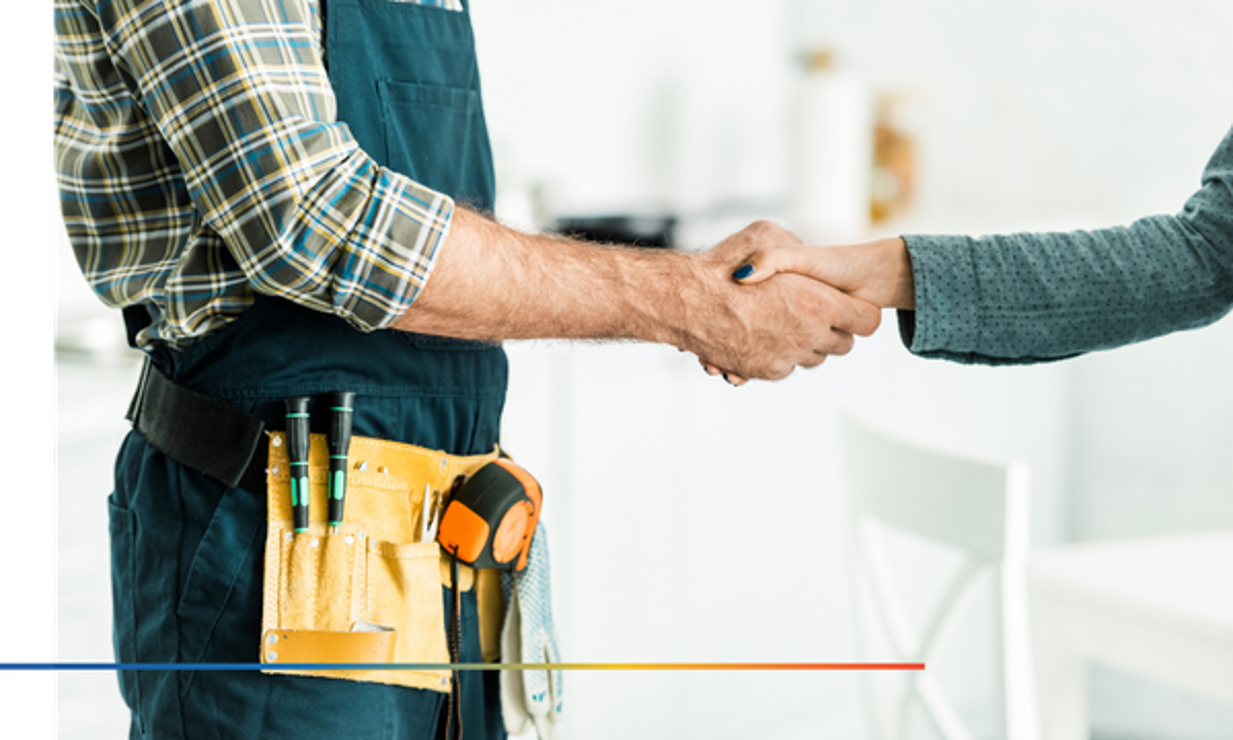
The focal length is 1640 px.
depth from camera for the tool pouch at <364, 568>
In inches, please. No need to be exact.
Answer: Roughly 49 in.
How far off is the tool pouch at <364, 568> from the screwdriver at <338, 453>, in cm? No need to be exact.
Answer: Best guess: 9 cm.
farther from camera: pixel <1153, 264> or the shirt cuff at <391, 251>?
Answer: Probably pixel <1153, 264>.
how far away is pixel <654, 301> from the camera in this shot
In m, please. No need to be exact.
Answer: That's 1.30 m.
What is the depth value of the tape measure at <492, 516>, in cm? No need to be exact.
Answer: I'd estimate 128 cm.
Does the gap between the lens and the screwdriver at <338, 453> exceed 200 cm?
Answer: nope
